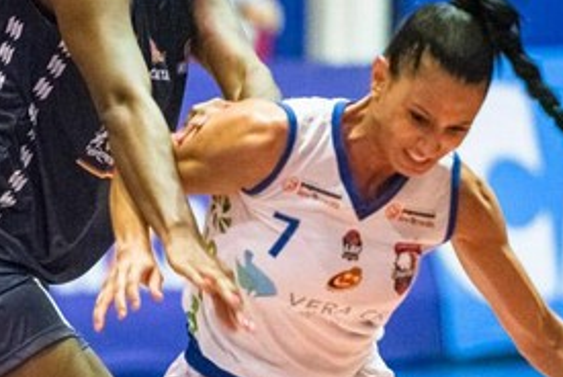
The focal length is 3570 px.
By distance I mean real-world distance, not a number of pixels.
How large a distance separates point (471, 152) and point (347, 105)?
11483mm

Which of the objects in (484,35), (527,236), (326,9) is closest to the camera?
(484,35)

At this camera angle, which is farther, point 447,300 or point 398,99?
point 447,300

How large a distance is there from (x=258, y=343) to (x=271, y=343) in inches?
1.1

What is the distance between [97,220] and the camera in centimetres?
810

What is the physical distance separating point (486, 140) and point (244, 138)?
468 inches

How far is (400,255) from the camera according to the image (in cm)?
802

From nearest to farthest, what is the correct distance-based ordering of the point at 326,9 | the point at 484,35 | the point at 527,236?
the point at 484,35 < the point at 527,236 < the point at 326,9

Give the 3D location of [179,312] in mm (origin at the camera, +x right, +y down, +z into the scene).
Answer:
(-549, 664, 19151)

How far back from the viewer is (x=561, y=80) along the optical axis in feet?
65.6

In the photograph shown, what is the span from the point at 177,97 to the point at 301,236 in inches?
22.6

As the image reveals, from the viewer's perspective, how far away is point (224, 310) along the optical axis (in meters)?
7.04

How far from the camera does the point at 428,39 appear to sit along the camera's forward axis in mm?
7581

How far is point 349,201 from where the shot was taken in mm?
7955

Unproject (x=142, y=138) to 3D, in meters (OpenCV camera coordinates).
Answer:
(-0.29, -0.10, 7.37)

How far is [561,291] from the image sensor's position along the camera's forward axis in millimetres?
19942

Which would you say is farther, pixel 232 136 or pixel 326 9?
pixel 326 9

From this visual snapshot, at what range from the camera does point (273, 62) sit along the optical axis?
63.3 feet

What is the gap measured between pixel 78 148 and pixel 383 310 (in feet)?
2.56

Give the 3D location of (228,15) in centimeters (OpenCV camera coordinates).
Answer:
(-13, -41, 847)

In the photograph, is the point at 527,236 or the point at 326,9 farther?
the point at 326,9

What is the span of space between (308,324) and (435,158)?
542 mm

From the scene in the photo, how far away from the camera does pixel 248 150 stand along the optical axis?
790 centimetres
